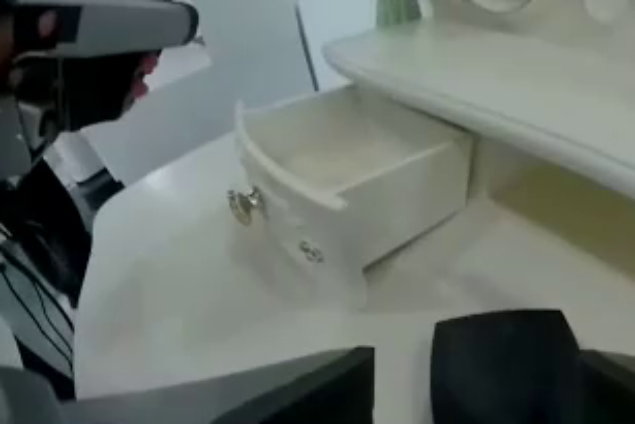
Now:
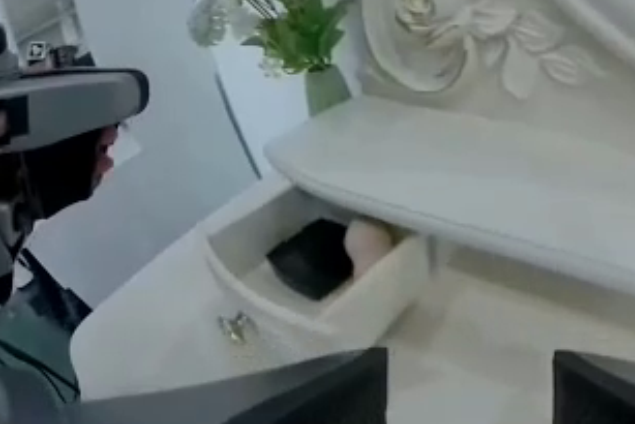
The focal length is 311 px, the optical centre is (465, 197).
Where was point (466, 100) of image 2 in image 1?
[542, 24]
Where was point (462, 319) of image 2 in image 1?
[494, 250]
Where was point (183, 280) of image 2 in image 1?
[221, 171]
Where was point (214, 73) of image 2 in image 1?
[293, 5]
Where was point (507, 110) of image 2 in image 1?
[584, 38]
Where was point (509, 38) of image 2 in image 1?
out of view
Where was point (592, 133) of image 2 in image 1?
out of view
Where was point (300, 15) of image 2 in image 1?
out of view
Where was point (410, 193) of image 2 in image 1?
[464, 89]
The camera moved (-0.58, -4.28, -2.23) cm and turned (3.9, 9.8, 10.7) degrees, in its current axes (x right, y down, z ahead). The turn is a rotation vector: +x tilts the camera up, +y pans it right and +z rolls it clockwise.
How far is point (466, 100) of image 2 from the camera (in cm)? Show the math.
In image 1: (542, 24)
Lens distortion: too large to triangulate
Estimated depth ≈ 26.1 cm
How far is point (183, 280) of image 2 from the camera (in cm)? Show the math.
In image 1: (221, 171)
Lens distortion: too large to triangulate
Estimated depth ≈ 24.7 cm
